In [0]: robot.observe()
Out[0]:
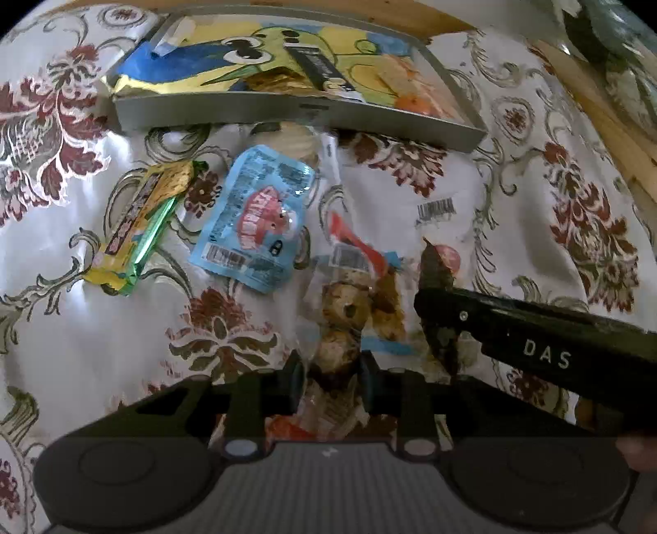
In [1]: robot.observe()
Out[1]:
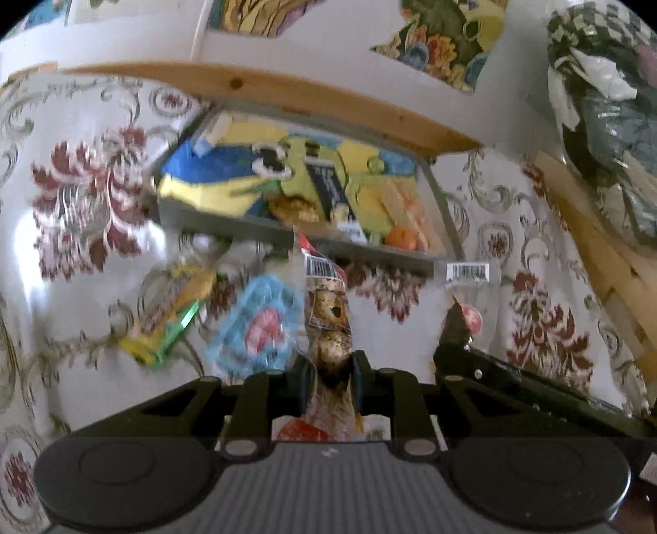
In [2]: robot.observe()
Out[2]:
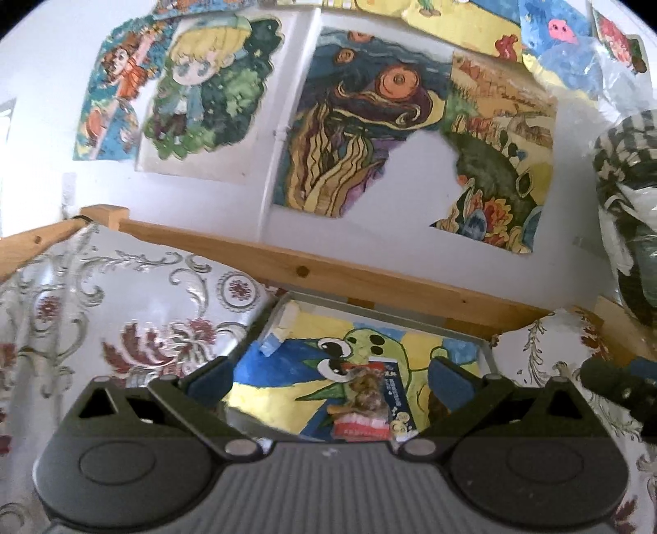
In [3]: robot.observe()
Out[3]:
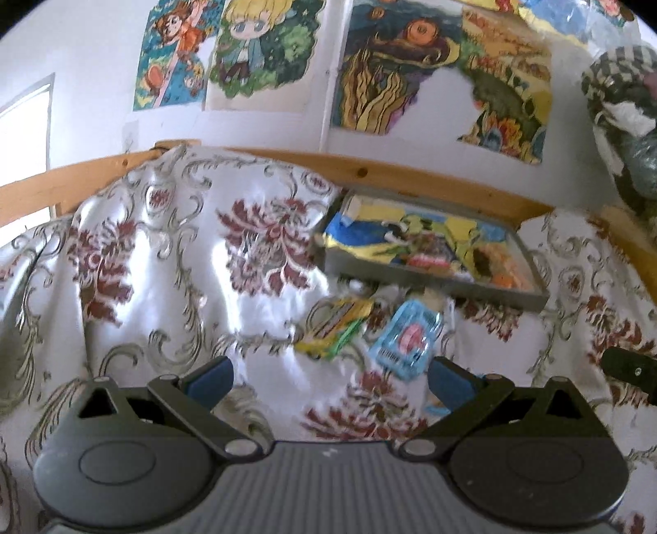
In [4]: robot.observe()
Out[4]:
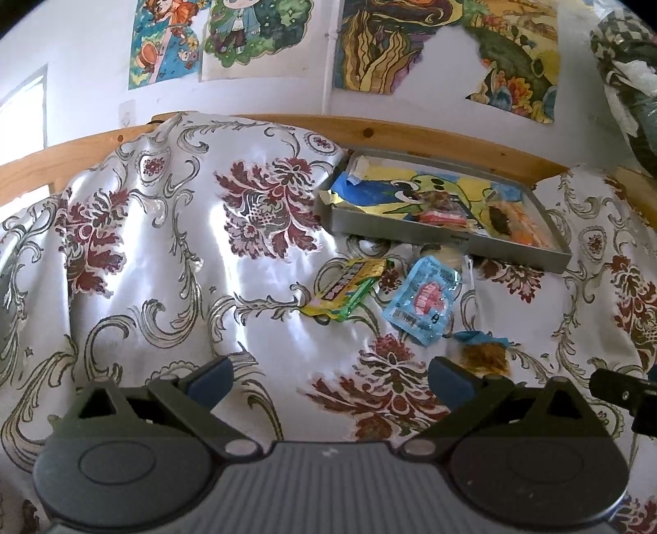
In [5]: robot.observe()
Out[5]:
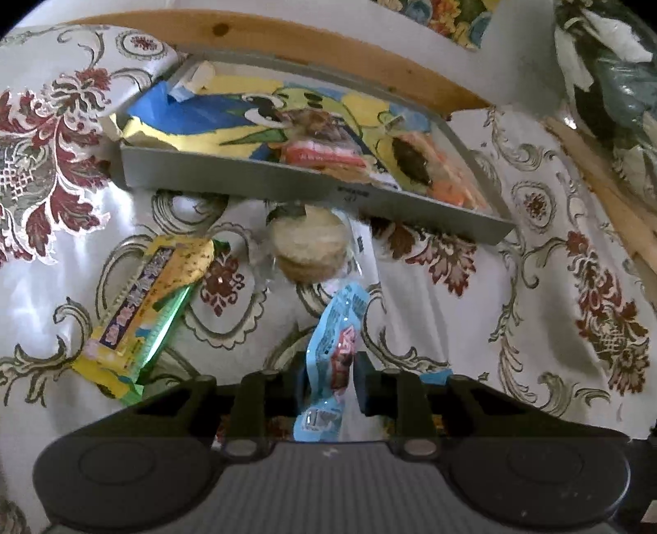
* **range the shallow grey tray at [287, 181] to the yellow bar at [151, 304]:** 0.116 m
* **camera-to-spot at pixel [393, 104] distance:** 0.384 m
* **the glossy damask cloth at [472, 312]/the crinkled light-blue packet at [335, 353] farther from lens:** the glossy damask cloth
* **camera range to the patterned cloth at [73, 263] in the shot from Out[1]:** 0.210 m
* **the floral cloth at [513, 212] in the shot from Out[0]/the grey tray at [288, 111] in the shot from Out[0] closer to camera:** the grey tray
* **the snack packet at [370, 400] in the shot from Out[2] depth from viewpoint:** 0.335 m
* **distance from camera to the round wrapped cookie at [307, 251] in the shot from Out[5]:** 0.178 m
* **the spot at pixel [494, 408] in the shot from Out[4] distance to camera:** 0.071 m
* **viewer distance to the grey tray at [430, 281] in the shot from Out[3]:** 0.400 m
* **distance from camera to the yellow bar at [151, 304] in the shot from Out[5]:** 0.143 m
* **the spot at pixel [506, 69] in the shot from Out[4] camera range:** 0.468 m
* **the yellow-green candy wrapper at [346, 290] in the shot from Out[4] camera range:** 0.325 m
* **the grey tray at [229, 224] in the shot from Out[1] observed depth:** 0.282 m
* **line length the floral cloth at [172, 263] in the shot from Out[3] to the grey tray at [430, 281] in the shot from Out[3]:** 0.337 m
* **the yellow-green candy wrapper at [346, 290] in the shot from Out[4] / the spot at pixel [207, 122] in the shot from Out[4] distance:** 0.355 m
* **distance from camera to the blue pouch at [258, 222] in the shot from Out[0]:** 0.188 m
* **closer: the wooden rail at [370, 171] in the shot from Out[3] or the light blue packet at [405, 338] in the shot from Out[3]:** the light blue packet
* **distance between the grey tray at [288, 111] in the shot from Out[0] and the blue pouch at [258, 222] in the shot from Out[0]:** 0.101 m
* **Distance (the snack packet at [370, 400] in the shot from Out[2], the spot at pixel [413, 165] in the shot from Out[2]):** 0.400 m
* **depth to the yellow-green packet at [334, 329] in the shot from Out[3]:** 0.354 m
